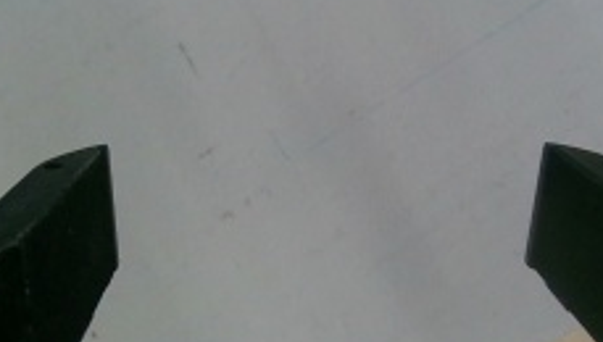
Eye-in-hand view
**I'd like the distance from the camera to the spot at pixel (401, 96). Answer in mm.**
Along the camera's viewing axis, the spot at pixel (401, 96) is 232 millimeters out.

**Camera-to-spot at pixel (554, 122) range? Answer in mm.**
Looking through the camera, the spot at pixel (554, 122) is about 234 millimeters away.

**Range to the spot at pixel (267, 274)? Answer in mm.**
The spot at pixel (267, 274) appears at a camera distance of 238 millimeters.

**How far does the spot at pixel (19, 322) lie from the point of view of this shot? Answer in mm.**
The z-distance from the camera to the spot at pixel (19, 322) is 68 millimeters.

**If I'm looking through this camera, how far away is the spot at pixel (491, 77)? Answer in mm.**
The range from the camera to the spot at pixel (491, 77) is 232 millimeters.

